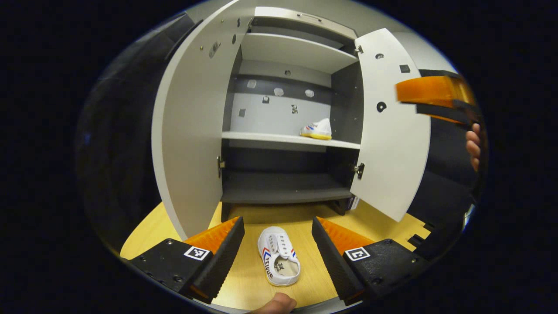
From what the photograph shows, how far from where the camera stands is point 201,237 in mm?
88

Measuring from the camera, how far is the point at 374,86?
12.51 inches

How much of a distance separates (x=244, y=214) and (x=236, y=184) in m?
0.12

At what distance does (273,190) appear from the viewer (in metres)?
0.42

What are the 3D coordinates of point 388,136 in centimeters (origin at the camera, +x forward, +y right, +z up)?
(29.5, 30.7, 6.7)

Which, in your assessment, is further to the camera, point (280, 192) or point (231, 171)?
point (231, 171)

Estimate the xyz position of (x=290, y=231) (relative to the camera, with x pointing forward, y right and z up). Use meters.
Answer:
(0.376, 0.038, -0.258)

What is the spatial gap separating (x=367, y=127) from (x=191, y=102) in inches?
18.63

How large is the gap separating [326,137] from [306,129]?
0.09 meters

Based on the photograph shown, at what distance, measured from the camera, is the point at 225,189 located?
1.280 ft

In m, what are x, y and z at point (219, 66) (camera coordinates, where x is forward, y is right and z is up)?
(0.191, -0.113, 0.196)

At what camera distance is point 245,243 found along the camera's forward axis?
305mm

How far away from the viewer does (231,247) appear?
0.09 meters

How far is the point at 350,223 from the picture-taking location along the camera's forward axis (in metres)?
0.41

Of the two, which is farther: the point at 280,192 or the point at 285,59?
the point at 285,59

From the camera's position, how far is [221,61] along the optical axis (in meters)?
0.19

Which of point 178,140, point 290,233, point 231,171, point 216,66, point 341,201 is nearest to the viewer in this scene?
point 178,140

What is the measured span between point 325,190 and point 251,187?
9.66 inches

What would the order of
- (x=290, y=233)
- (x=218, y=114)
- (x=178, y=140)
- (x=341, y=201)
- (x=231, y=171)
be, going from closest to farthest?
(x=178, y=140) < (x=218, y=114) < (x=290, y=233) < (x=341, y=201) < (x=231, y=171)

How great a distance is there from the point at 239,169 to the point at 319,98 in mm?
541

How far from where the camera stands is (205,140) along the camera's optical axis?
0.701 feet

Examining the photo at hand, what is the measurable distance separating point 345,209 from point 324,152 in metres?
0.32

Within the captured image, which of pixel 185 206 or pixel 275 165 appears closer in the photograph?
pixel 185 206
